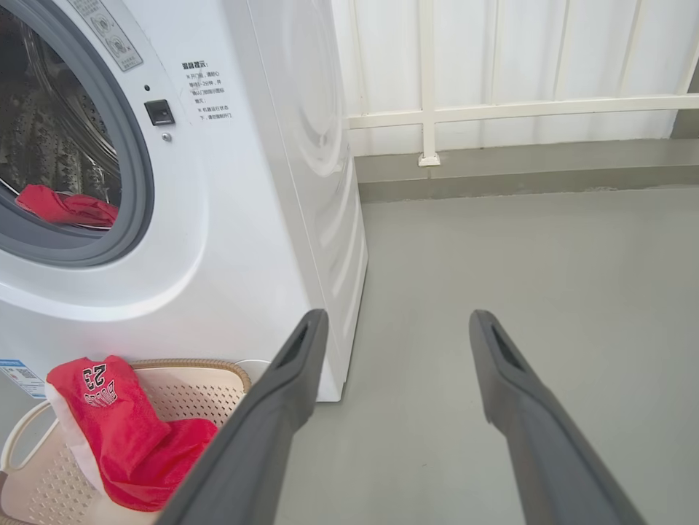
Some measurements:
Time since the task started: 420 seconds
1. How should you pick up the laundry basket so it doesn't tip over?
Lift it level by its handles.
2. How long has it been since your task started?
420 seconds
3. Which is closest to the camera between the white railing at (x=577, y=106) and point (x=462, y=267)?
point (x=462, y=267)
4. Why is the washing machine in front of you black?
The washing machine isn't black; its body is white.
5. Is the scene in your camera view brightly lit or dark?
The scene is brightly lit.
